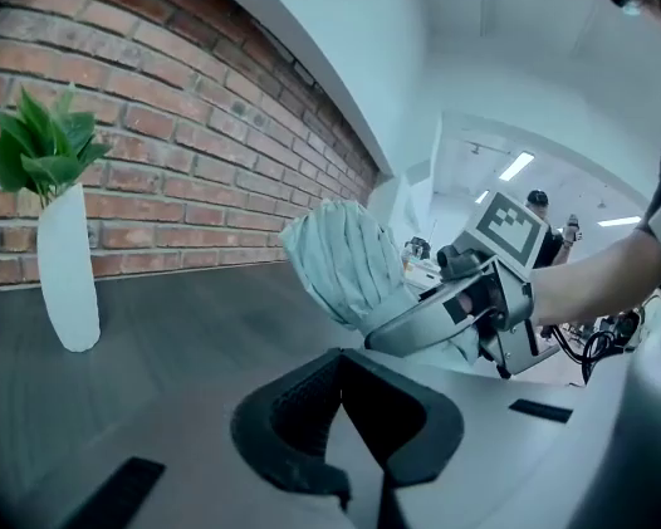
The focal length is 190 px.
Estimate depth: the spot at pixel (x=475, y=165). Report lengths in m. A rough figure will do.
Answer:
About 2.89 metres
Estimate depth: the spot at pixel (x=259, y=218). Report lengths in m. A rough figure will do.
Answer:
About 0.60 metres
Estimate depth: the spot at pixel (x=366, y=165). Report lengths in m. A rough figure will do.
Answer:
About 1.12 metres
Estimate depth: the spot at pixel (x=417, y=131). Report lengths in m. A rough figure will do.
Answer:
About 1.13 metres
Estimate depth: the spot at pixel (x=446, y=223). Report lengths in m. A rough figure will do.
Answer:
About 4.22 metres
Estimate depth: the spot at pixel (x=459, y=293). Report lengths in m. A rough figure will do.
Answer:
About 0.12 metres
